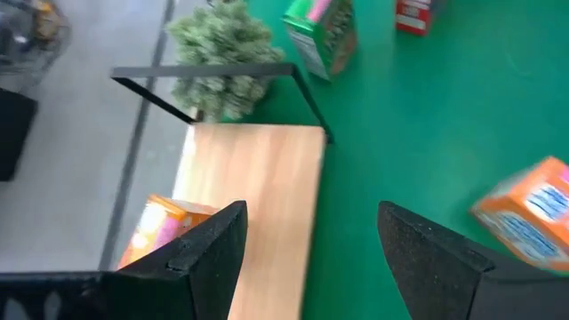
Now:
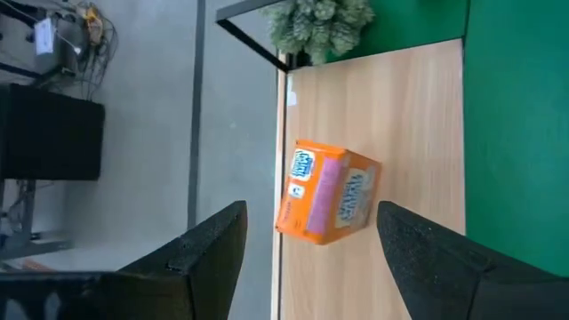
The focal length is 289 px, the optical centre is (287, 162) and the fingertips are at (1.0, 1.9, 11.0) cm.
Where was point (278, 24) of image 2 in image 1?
[179, 85]
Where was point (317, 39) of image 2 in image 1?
[210, 104]
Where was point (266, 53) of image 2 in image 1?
[167, 106]
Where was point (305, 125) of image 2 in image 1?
[196, 175]
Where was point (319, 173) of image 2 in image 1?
[159, 229]
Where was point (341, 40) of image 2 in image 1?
[230, 109]
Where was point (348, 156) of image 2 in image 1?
[190, 217]
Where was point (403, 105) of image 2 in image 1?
[273, 172]
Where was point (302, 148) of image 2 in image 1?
[151, 203]
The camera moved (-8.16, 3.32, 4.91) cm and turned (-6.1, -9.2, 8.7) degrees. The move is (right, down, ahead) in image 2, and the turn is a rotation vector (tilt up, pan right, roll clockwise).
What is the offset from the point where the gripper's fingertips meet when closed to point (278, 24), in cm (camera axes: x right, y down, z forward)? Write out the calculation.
In image 1: (179, 85)
Lens distortion: small
With the camera's turn undone = (179, 85) rotated by (6.1, 9.2, -8.7) degrees = (214, 69)
Shift in x = 214 - 278 = -64 px
Pixels from centre = 214 - 287 = -73 px
Depth = (focal length * move right - pixels from centre * move ahead) / shift = (289 * (-8.16) - (-73) * 4.91) / (-64) = (-2358.24 - (-358.43)) / (-64) = -1999.81 / (-64) = 31.2 cm
Right of the camera = (x - centre x) * depth / focal length = (278 - 287) * 31.2 / 289 = -1.0 cm
Down from the camera = (y - centre y) * depth / focal length = (24 - 162) * 31.2 / 289 = -14.9 cm
From the fingertips = (right, down, depth) - fingertips = (-1.0, -14.9, 31.2) - (1.0, 1.9, 11.0) = (-2.0, -16.8, 20.2) cm
Would the fingertips close on that exact spot? no
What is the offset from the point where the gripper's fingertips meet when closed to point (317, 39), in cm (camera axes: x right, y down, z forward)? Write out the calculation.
In image 1: (210, 104)
Lens distortion: small
With the camera's turn undone = (210, 104) rotated by (6.1, 9.2, -8.7) degrees = (247, 83)
Shift in x = 247 - 317 = -70 px
Pixels from centre = 247 - 287 = -40 px
Depth = (focal length * move right - pixels from centre * move ahead) / shift = (289 * (-8.16) - (-40) * 4.91) / (-70) = (-2358.24 - (-196.4)) / (-70) = -2161.84 / (-70) = 30.9 cm
Right of the camera ≈ 3.3 cm
Down from the camera ≈ -13.3 cm
From the fingertips = (right, down, depth) - fingertips = (3.3, -13.3, 30.9) - (1.0, 1.9, 11.0) = (2.3, -15.2, 19.9) cm
Would the fingertips close on that exact spot? no
